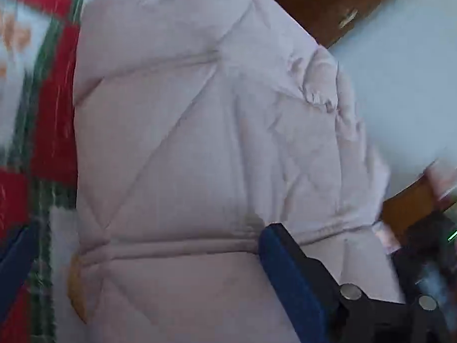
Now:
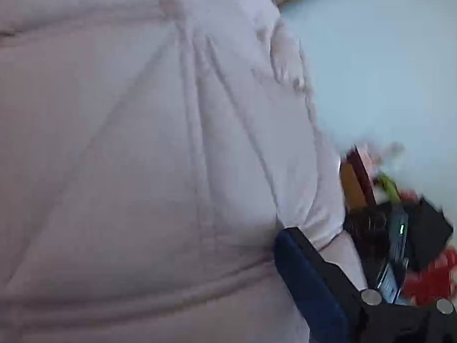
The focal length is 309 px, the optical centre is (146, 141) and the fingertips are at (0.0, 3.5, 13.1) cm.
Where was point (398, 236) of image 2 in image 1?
[449, 246]
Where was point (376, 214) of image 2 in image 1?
[430, 224]
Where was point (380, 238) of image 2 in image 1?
[433, 248]
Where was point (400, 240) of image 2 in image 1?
[452, 250]
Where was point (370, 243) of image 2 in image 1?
[425, 253]
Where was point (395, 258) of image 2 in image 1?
[447, 268]
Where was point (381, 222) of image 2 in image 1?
[434, 232]
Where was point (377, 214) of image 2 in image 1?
[430, 224]
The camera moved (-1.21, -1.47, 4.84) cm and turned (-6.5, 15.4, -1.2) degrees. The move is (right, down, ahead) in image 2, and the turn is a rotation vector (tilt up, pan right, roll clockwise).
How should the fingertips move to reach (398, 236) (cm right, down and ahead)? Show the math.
Same point in image 1: (449, 246)
Lens distortion: too large to triangulate
Depth ≈ 21.1 cm
Right of the camera ≈ 24.1 cm
Down from the camera ≈ 9.2 cm
Offset = (right, down, depth) − fingertips = (24.1, 9.2, 21.1) − (0.0, 3.5, 13.1) = (24.1, 5.7, 8.0) cm
Would closing now pinch that exact spot? no
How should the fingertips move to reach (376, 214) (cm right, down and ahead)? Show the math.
Same point in image 1: (430, 224)
Lens distortion: too large to triangulate
Depth ≈ 24.6 cm
Right of the camera ≈ 23.6 cm
Down from the camera ≈ 7.5 cm
Offset = (right, down, depth) − fingertips = (23.6, 7.5, 24.6) − (0.0, 3.5, 13.1) = (23.6, 4.0, 11.5) cm
Would closing now pinch that exact spot? no
